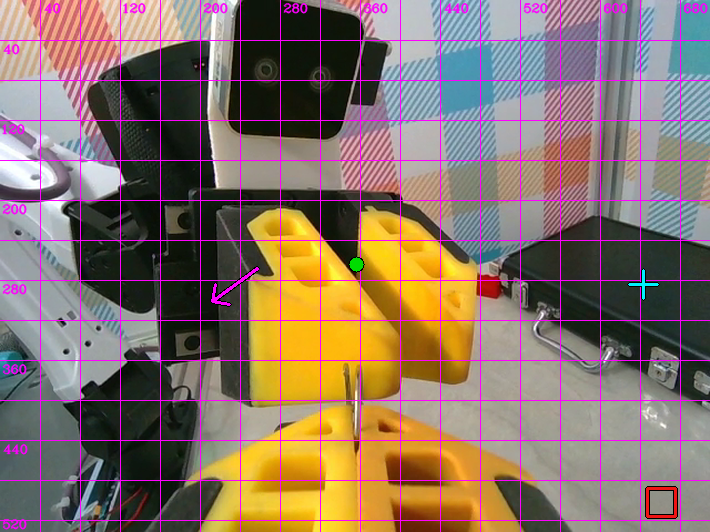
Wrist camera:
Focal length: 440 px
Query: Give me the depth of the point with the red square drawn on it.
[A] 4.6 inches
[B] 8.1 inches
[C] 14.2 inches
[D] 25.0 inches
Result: C
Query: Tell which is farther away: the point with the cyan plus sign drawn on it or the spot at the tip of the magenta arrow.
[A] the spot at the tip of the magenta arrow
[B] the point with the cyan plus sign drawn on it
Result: B
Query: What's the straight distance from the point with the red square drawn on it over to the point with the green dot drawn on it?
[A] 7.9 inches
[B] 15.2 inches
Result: B
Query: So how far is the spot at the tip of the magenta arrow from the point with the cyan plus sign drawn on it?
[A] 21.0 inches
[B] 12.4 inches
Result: A
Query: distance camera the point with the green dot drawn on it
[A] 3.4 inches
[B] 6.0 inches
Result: B
